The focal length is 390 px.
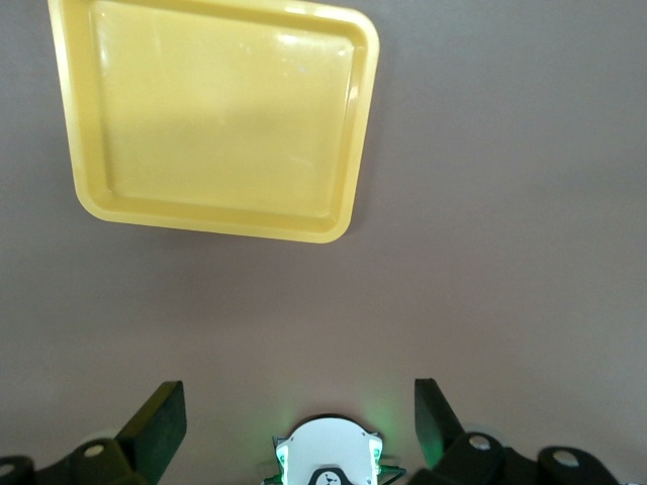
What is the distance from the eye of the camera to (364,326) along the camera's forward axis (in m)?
0.590

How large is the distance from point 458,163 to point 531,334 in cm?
31.0

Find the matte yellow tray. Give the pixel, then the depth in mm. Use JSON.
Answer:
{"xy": [212, 121], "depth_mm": 463}

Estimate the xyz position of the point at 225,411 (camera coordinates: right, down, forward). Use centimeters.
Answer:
(-16.9, 28.3, 65.7)

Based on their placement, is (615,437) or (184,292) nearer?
(184,292)

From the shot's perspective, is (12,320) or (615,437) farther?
(615,437)

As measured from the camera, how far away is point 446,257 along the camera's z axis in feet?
1.784

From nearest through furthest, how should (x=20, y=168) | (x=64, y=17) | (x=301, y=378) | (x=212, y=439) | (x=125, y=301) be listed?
(x=64, y=17) < (x=20, y=168) < (x=125, y=301) < (x=301, y=378) < (x=212, y=439)

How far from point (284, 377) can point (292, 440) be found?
0.425 feet

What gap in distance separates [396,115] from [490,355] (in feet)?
1.332

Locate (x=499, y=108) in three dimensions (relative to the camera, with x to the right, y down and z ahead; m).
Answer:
(0.206, -0.161, 0.461)

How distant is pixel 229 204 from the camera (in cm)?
50.8

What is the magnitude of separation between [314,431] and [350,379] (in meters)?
0.113

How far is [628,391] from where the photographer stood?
65.9cm

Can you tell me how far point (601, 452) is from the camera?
72.3 centimetres

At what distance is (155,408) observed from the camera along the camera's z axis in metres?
0.126

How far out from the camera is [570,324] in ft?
1.960

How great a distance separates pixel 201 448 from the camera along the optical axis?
0.694 meters
